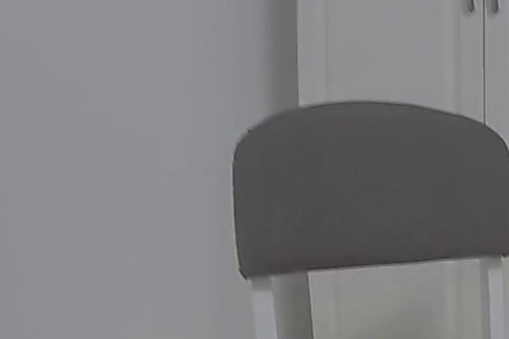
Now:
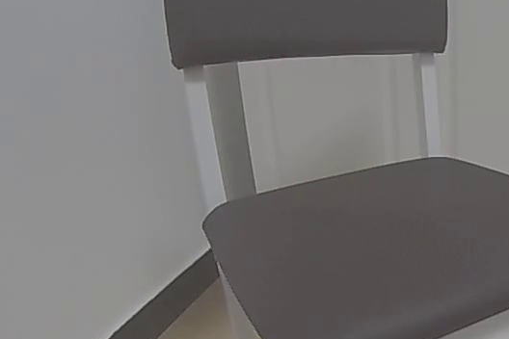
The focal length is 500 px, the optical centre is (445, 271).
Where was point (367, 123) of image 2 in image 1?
[430, 304]
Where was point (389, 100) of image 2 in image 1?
[453, 284]
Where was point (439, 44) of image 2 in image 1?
[507, 249]
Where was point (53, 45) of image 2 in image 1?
[126, 206]
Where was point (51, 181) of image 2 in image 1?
out of view
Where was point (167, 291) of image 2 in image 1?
out of view
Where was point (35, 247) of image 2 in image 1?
out of view
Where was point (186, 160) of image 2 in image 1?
[249, 316]
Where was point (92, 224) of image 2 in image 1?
out of view
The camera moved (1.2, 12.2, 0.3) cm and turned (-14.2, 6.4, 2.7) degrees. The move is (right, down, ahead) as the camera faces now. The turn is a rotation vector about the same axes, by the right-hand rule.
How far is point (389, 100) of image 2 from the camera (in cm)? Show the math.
In image 1: (453, 284)
Lens distortion: too large to triangulate
Estimated depth ≈ 97.7 cm
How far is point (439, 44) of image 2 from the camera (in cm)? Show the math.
In image 1: (507, 249)
Lens distortion: too large to triangulate
Estimated depth ≈ 69.8 cm
